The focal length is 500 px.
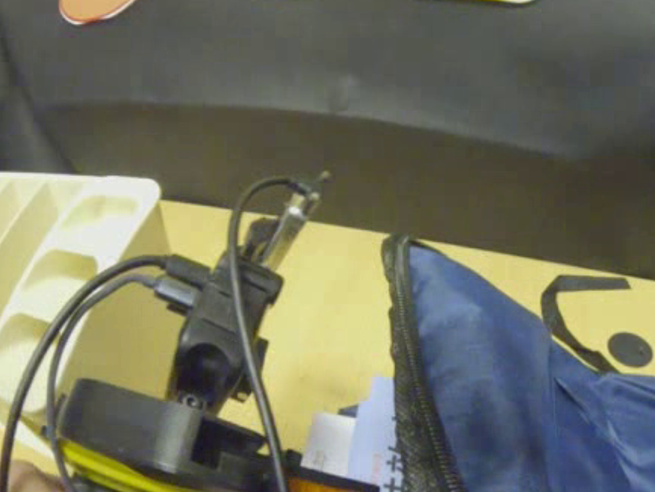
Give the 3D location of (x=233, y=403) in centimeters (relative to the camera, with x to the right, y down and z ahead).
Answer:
(-10.2, 16.6, 47.3)

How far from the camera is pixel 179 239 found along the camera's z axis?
727 millimetres

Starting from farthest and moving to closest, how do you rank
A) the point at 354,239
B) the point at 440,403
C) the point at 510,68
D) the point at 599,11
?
the point at 354,239, the point at 510,68, the point at 599,11, the point at 440,403

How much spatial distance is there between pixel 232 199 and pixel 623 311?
1.951 ft

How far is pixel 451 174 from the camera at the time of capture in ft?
1.93

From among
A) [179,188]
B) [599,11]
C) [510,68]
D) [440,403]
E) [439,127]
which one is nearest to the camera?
[440,403]

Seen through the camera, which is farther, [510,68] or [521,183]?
[521,183]

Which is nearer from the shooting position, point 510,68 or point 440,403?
point 440,403

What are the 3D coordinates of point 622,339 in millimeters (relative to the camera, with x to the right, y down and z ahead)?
(336, 117, 490)

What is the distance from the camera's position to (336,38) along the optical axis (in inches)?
21.61

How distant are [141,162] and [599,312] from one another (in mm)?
756

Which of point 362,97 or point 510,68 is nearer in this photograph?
point 510,68

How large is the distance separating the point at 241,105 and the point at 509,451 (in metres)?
0.63

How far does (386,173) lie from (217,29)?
1.097 feet

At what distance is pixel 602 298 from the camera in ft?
1.82

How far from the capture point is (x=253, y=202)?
0.76 meters

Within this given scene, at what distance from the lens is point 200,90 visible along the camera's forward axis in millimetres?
666

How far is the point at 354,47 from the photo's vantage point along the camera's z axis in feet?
1.79

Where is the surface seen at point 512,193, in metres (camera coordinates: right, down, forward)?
(0.217, -0.077, 0.572)

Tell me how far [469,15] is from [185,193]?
0.53m

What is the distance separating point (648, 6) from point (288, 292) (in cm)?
53.1

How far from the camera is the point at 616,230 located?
54.6cm

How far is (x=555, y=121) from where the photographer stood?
1.600ft
